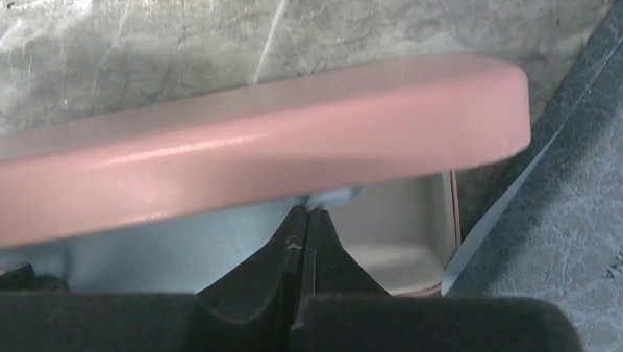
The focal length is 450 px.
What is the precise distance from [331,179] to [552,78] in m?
0.12

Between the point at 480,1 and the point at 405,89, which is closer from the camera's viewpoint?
the point at 405,89

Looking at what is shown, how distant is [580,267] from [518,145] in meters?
0.09

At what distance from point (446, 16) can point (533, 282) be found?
0.294 ft

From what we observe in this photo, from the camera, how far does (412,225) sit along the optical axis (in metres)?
0.16

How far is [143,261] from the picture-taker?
0.527 ft

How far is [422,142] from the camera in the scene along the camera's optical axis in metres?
0.07

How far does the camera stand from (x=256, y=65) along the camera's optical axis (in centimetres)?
15.1

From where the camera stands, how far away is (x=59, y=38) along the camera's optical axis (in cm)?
14.8

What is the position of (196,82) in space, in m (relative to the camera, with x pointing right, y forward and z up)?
(-0.039, 0.153, 0.032)

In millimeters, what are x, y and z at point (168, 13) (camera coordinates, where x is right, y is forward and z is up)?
(-46, 145, 53)

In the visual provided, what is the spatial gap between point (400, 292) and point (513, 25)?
0.331 feet

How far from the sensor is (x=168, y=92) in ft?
0.51

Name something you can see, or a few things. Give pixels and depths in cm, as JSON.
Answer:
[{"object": "cloth", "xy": [168, 246], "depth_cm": 15.9}]

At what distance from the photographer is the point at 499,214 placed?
0.15 meters

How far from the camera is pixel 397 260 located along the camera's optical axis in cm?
16.7

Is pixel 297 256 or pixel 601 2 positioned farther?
pixel 601 2

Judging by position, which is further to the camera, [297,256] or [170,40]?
[170,40]
